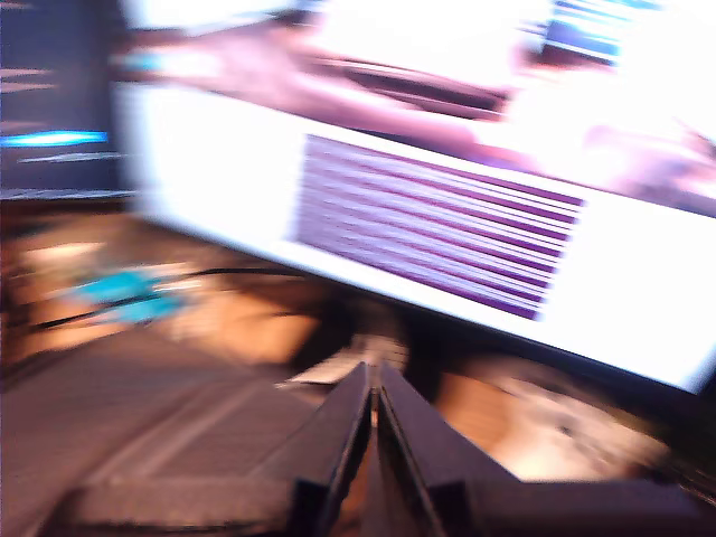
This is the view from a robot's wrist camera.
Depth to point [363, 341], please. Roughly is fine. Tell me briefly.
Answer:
Seen from the camera, point [363, 341] lies at a depth of 575 mm.
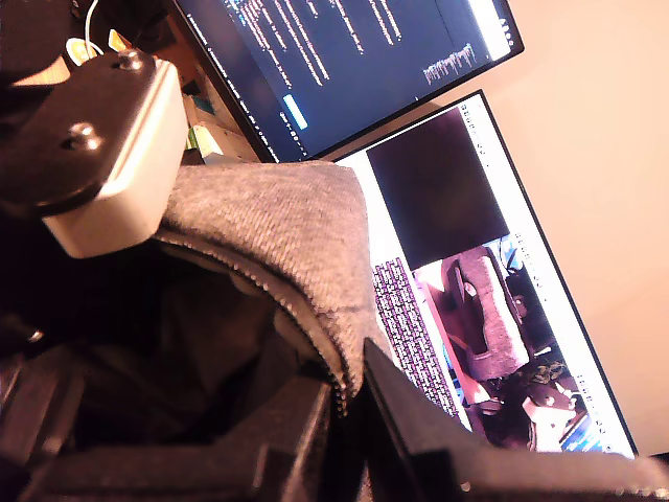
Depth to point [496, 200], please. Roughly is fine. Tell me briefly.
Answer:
Seen from the camera, point [496, 200] lies at a depth of 580 mm.
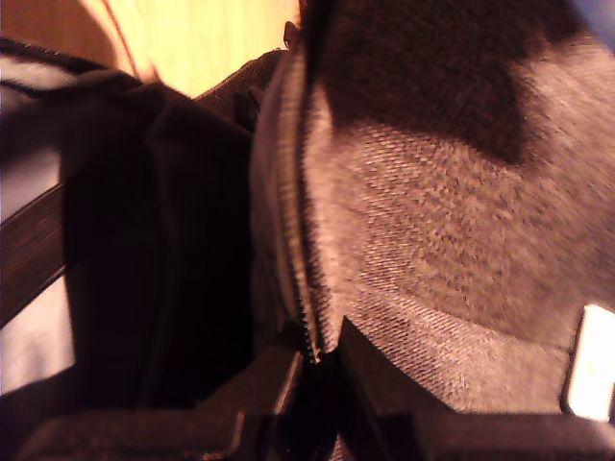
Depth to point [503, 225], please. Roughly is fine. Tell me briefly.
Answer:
Seen from the camera, point [503, 225] lies at a depth of 180 mm.
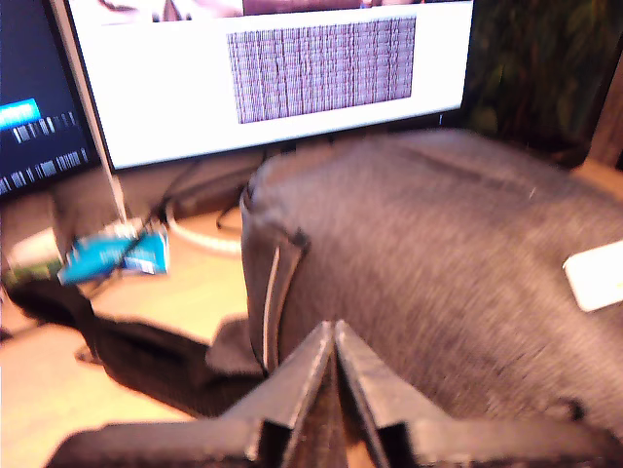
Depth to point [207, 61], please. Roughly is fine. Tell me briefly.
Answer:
Seen from the camera, point [207, 61] lies at a depth of 515 mm.
